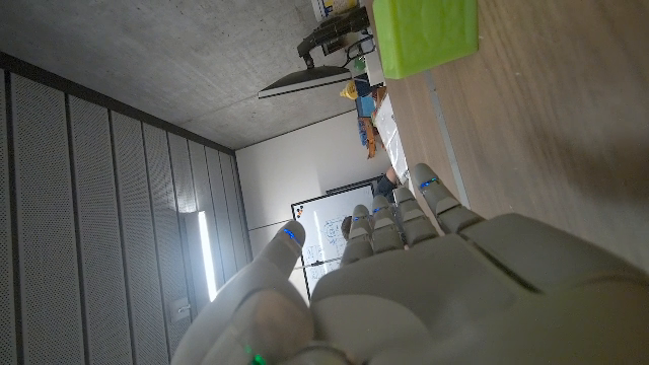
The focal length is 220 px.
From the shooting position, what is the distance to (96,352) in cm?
109.1

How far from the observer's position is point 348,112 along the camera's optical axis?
241.5 centimetres

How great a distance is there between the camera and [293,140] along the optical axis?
8.294 ft

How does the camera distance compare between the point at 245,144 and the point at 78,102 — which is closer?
the point at 78,102

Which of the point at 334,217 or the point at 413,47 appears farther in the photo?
the point at 334,217

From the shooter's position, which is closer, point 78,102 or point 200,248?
point 78,102

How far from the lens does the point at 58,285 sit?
101.6 centimetres

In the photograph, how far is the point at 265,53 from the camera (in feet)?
4.541

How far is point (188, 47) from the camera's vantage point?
1.225 m

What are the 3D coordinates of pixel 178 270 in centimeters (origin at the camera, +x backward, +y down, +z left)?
(-161.4, 50.4, 105.3)

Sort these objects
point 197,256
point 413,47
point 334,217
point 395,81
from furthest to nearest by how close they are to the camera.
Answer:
1. point 334,217
2. point 197,256
3. point 395,81
4. point 413,47

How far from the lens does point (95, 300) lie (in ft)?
3.709

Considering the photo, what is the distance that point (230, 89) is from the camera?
5.334 feet

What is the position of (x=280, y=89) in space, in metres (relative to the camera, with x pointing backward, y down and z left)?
(-0.873, -0.372, 0.176)

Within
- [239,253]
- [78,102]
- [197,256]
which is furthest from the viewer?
[239,253]

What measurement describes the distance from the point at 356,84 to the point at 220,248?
179.1 cm

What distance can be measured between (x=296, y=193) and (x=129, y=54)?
1.616 metres

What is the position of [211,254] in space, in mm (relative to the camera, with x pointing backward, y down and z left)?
(-1939, 486, 985)

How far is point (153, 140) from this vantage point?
65.33 inches

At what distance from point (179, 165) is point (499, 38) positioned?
2.141 m

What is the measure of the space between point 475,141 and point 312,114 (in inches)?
87.89

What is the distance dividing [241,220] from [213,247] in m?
0.536

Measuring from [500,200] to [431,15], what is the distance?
0.428 feet
